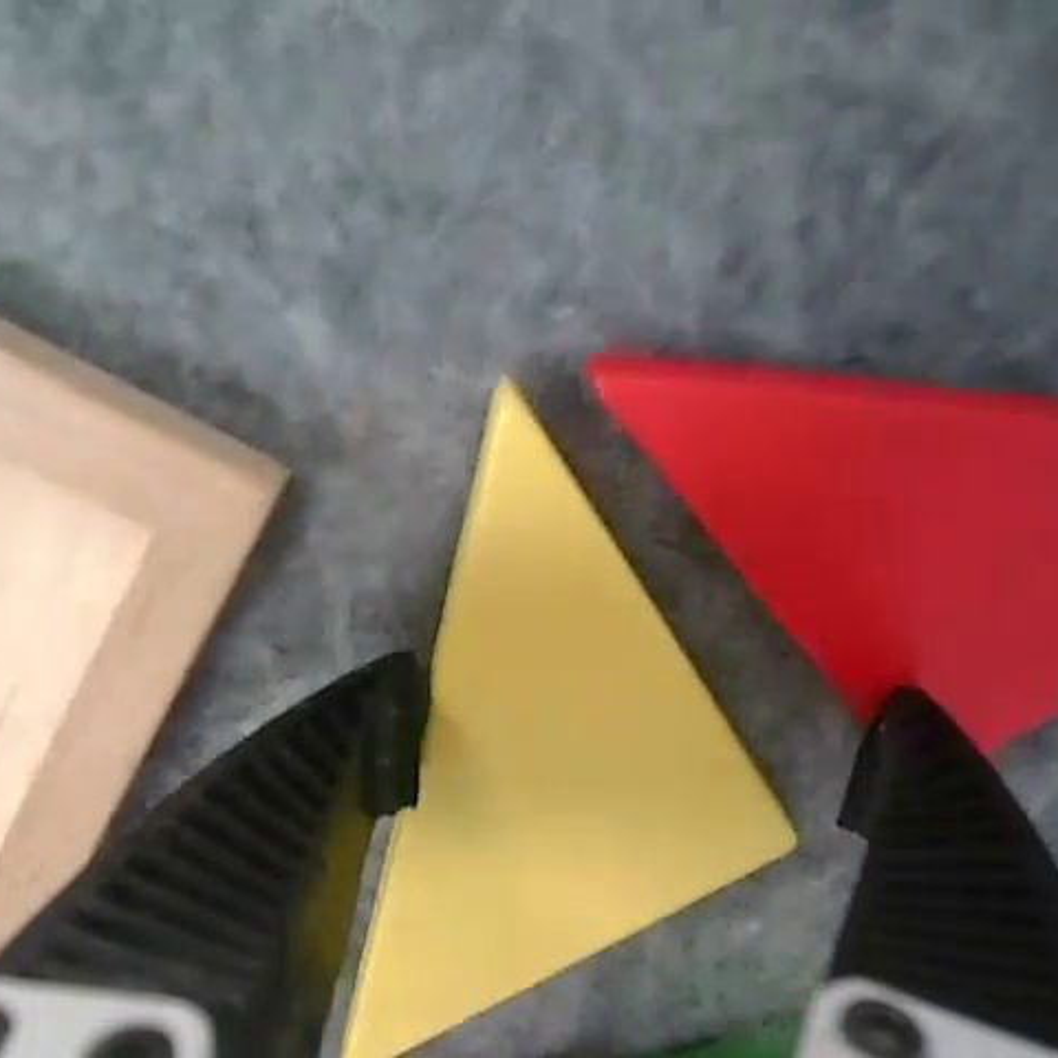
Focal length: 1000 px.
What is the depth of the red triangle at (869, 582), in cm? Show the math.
Actual span ≈ 3.9 cm
Edges: (856, 714), (890, 381)
Span in the image = √((890 − 856)² + (714 − 381)²) = 335 px
Distance from the camera = focal length × actual span / span in the image = 1000 × 3.9 / 335 = 11.6 cm
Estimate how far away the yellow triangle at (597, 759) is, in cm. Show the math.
Actual span ≈ 4.3 cm
Edges: (429, 720), (779, 801)
Span in the image = √((779 − 429)² + (801 − 720)²) = 359 px
Distance from the camera = focal length × actual span / span in the image = 1000 × 4.3 / 359 = 12.0 cm
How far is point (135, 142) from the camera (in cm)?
10.2
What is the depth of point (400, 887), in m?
0.123
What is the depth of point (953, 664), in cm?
11.6
